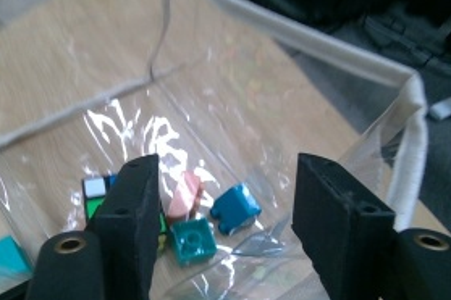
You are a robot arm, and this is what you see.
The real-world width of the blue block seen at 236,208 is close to 41 mm.
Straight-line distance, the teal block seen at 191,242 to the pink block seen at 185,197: 38 mm.
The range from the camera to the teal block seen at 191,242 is 290 mm.
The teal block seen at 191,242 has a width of 35 mm.
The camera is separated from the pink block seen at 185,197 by 299 mm.
